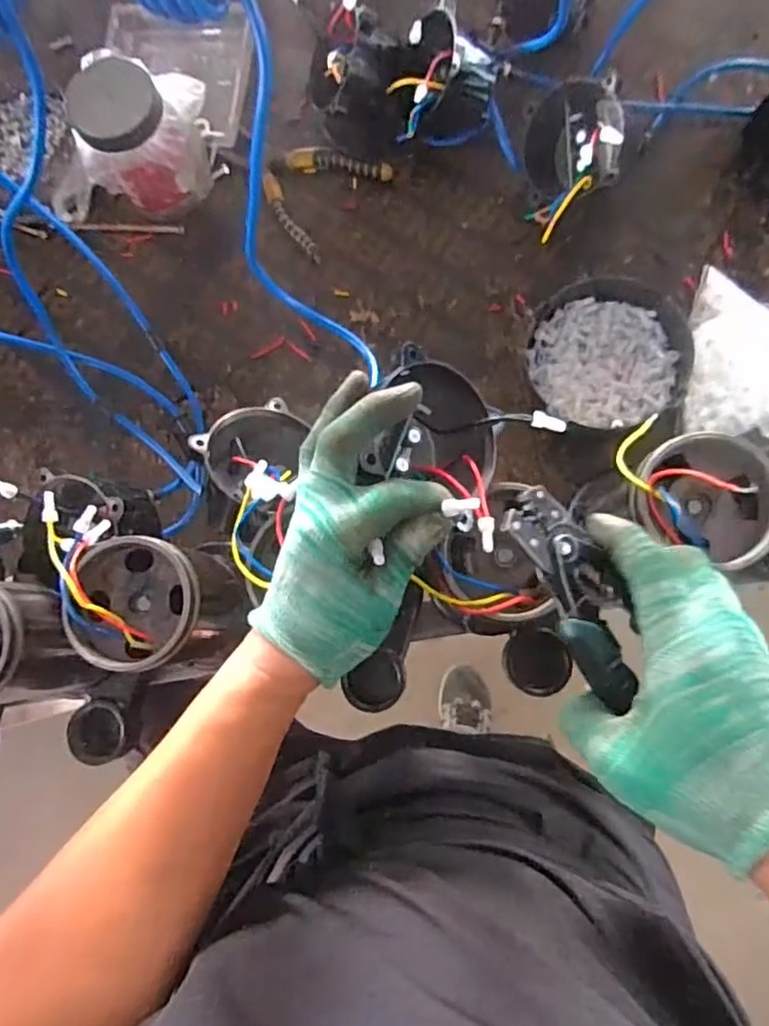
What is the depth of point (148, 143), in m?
0.550
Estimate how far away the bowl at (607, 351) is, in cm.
57.5
